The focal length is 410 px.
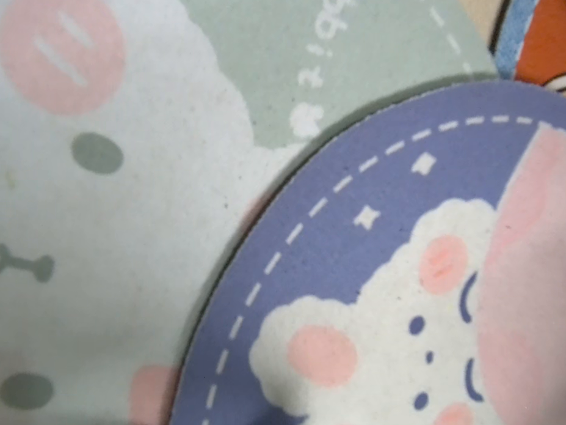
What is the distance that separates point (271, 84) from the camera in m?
0.088

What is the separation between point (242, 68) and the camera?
0.279ft

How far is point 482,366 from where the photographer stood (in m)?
0.127

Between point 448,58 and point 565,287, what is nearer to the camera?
point 448,58

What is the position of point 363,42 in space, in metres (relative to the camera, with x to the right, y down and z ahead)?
(0.018, -0.036, 0.095)

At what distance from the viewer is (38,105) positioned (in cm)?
7.1

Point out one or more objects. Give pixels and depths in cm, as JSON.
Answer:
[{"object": "purple bunny coaster", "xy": [416, 343], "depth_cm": 11.6}]

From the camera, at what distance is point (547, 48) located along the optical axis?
0.383ft

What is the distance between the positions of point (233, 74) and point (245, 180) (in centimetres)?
2.1

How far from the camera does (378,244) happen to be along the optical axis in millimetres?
105

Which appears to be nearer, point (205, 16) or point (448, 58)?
point (205, 16)

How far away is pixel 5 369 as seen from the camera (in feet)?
0.248

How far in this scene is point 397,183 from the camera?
4.10 inches

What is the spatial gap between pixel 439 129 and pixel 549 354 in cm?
8.5

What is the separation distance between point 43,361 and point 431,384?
4.02 inches

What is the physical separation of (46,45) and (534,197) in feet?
0.420

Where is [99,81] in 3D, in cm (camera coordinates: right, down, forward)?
(-3.4, -2.3, 7.5)

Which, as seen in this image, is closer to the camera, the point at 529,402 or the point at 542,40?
the point at 542,40
